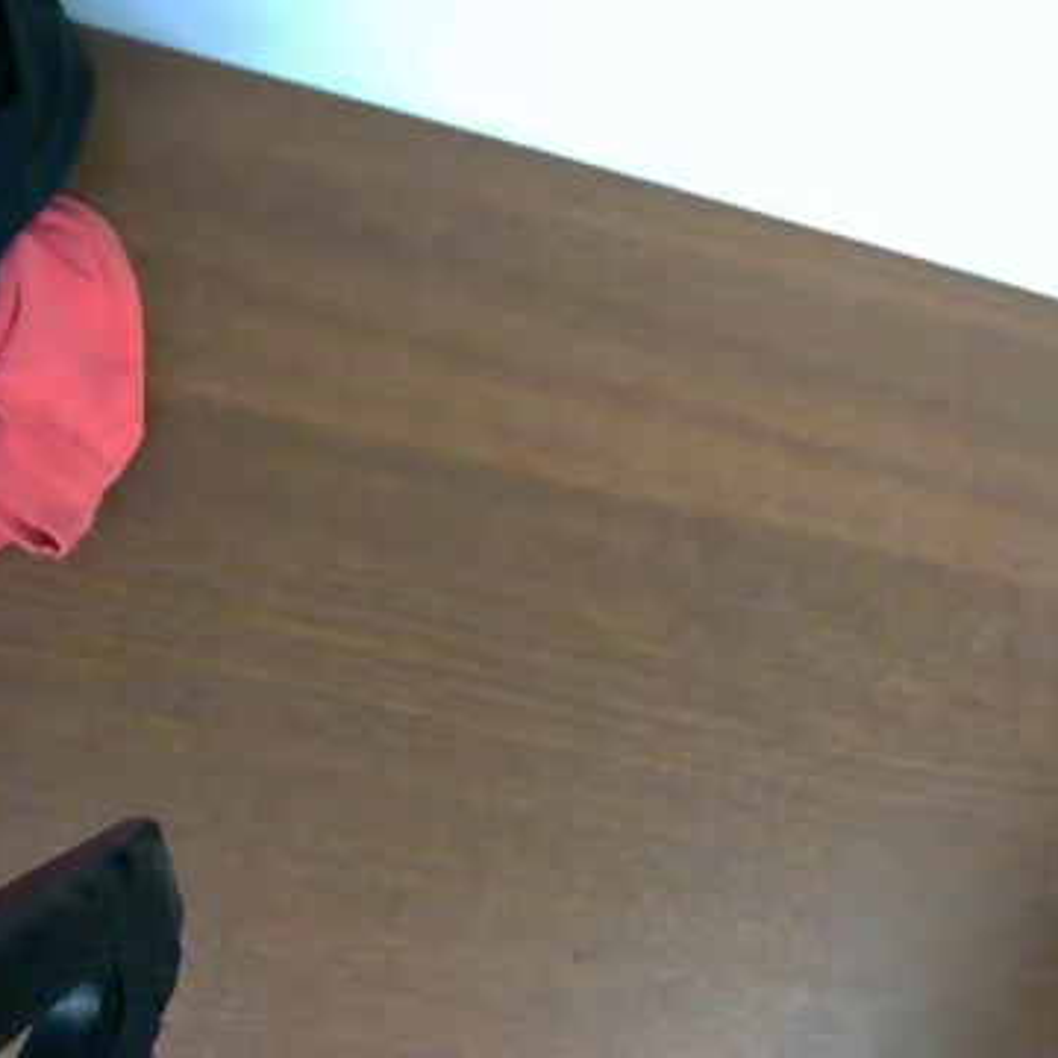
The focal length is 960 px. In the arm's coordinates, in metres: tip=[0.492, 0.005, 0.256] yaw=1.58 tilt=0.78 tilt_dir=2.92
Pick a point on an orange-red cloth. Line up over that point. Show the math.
Orange-red cloth: pixel (7, 421)
Going straight down, the gripper lands at: (477, 832)
Gap right in the picture ≈ -0.164 m
Gap up in the picture ≈ 0.129 m
Picture right, in the arm's axes = (cos(yaw), sin(yaw)) = (cos(1.58), sin(1.58)) = (-0.009, 1.000)
Picture up, in the arm's axes = (-sin(yaw), cos(yaw)) = (-1.000, -0.009)
Move = gap right * picture right + gap up * picture up = -0.164 * (-0.009, 1.000) + 0.129 * (-1.000, -0.009) = (-0.128, -0.165) m
Target = tip + move = (0.492, 0.005) + (-0.128, -0.165) = (0.364, -0.160) m
Length of the move = sqrt((-0.128)^2 + (-0.165)^2) = 0.209 m
Lined up to begin with (within 0.02 m)? 0.209 >= 0.02, so no
